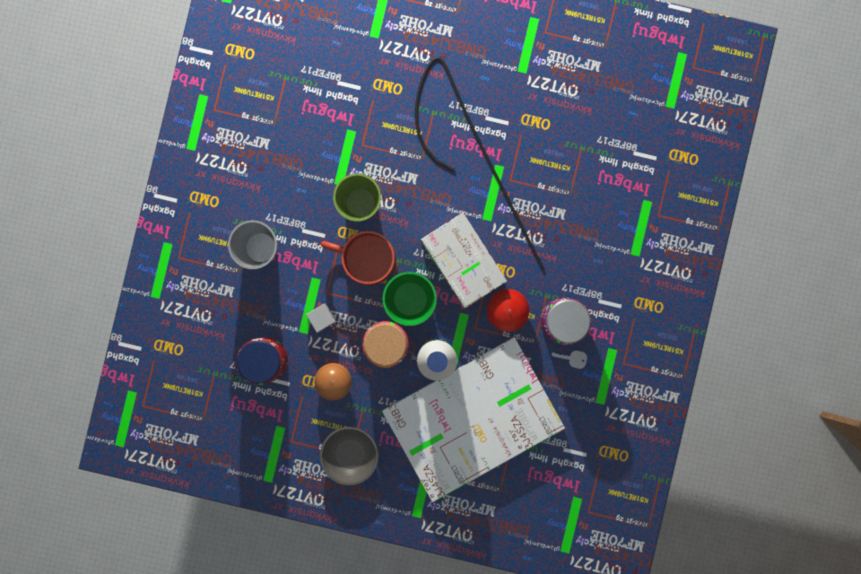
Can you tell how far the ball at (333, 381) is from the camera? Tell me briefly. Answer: Roughly 2.14 meters.
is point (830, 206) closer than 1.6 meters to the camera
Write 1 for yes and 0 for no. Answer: 0
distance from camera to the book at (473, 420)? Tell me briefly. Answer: Roughly 2.17 meters.
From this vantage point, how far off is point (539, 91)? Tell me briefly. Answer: Around 2.21 meters.
